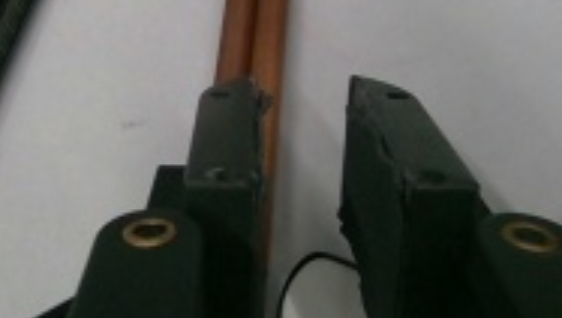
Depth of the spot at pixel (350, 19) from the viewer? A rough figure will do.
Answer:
Its depth is about 5 inches.
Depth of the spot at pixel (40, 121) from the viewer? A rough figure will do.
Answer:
Its depth is about 5 inches.
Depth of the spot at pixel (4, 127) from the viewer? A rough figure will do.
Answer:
Its depth is about 5 inches.
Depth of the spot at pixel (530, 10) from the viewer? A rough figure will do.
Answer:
Its depth is about 5 inches.
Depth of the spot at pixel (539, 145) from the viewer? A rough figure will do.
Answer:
Its depth is about 5 inches.
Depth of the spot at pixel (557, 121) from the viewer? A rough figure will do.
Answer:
Its depth is about 5 inches.
